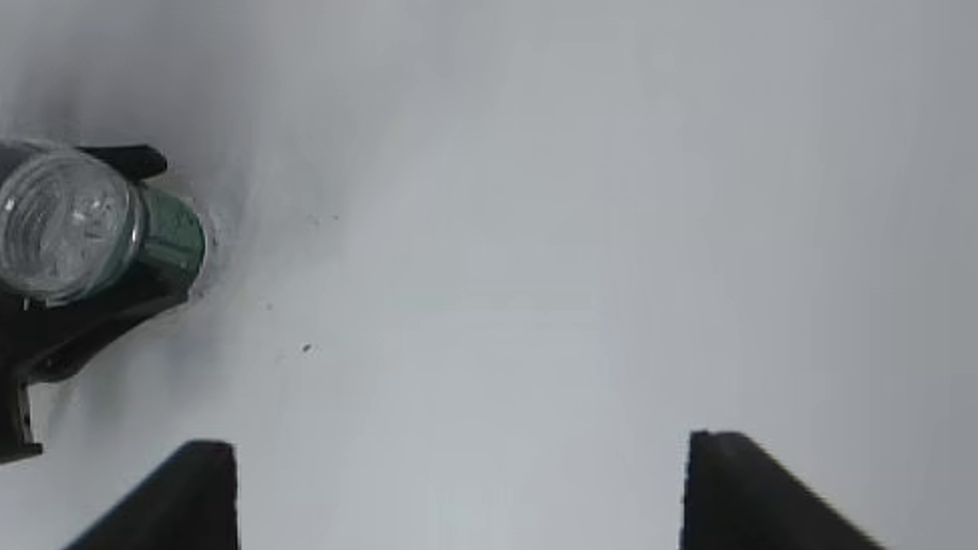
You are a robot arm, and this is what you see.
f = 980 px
how much further does the gripper need to advance to be level with the bottle at (77, 226) 24.5 cm
Need to know: does aligning with the bottle at (77, 226) require a leftward move of the jaws? Yes
